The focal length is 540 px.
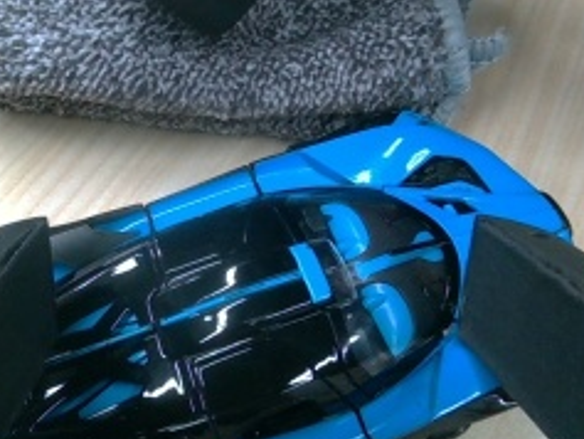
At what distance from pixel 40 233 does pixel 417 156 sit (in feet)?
0.265

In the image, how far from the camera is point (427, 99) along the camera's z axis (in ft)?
0.435

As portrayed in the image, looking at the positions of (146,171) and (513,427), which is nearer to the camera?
(513,427)

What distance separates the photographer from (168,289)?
0.311 ft

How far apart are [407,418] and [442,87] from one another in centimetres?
7.5

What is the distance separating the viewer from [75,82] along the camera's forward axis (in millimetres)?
119

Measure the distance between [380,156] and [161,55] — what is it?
0.056 m

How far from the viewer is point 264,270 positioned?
9.7cm

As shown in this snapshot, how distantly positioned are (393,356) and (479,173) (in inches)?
1.90

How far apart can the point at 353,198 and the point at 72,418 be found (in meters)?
0.069

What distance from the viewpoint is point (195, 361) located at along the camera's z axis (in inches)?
3.54

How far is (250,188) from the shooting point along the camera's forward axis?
11.5 centimetres

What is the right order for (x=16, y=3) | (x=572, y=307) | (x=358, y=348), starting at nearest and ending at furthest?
(x=572, y=307)
(x=358, y=348)
(x=16, y=3)

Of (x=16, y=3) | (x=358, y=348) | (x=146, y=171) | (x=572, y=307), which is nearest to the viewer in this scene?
(x=572, y=307)

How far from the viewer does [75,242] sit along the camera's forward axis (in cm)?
10.2

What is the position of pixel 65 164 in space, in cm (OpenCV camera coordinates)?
(-6.3, -1.6, 14.2)

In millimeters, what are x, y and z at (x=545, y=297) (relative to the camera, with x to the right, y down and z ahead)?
(33, 10, 77)

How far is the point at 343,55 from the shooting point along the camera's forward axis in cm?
12.9

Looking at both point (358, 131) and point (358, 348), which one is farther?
point (358, 131)

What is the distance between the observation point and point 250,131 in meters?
0.146

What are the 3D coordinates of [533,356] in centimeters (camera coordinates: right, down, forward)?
(3.3, 1.9, 7.9)
